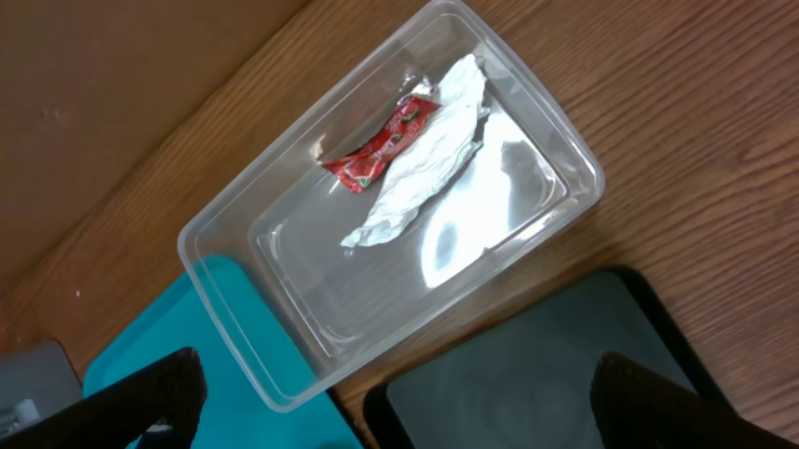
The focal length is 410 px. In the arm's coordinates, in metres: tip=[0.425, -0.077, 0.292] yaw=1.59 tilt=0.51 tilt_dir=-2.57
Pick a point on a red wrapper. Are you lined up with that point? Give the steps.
Red wrapper: pixel (358, 167)
Where the gripper would land: (486, 259)
Offset right in the image ≈ -0.118 m
Offset up in the image ≈ 0.087 m
Image right, in the arm's axes = (cos(yaw), sin(yaw)) = (cos(1.59), sin(1.59)) = (-0.019, 1.000)
Image up, in the arm's axes = (-sin(yaw), cos(yaw)) = (-1.000, -0.019)
Move = offset right × image right + offset up × image up = -0.118 × (-0.019, 1.000) + 0.087 × (-1.000, -0.019) = (-0.085, -0.120) m
Goal = tip + move = (0.425, -0.077) + (-0.085, -0.120) = (0.340, -0.197) m
Length of the move = √((-0.085)² + (-0.120)²) = 0.147 m
Lined up (within 0.02 m)? 0.147 ≥ 0.02, so no
